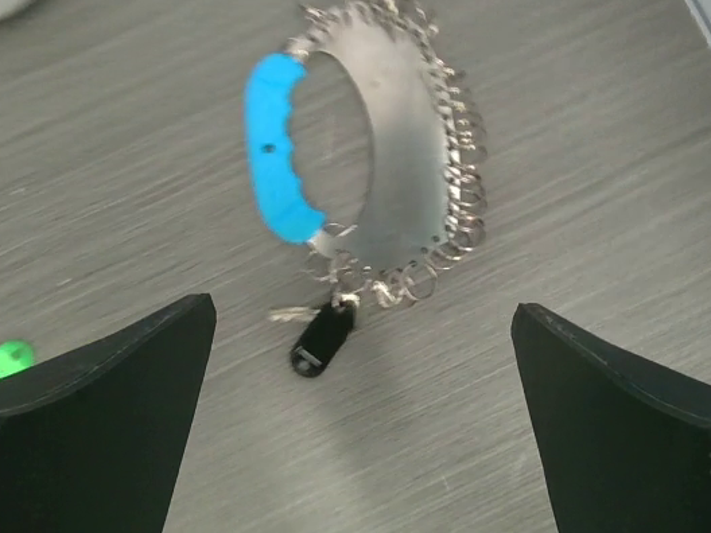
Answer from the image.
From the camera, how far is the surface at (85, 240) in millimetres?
313 mm.
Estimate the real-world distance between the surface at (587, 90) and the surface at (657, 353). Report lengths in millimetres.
160 mm.
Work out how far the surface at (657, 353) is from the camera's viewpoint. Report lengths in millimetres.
294 mm.
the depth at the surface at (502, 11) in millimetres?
317 mm.
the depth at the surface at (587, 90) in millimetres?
310 mm.
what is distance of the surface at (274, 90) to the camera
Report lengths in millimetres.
316 mm.
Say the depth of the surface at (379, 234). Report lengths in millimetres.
306 mm.
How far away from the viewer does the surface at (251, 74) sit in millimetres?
319 mm.
